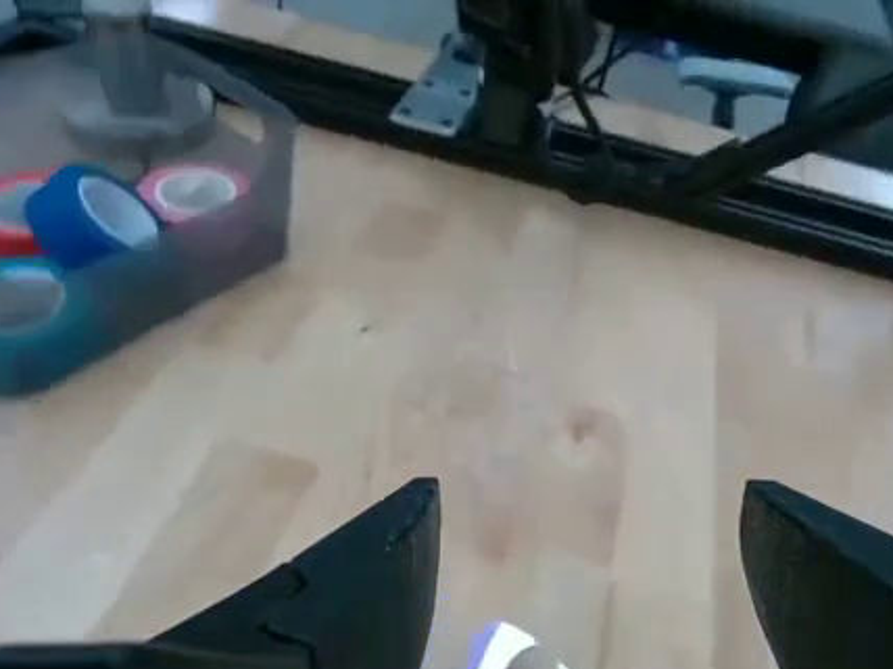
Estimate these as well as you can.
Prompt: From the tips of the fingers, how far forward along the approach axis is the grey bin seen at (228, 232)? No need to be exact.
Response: 0.26 m

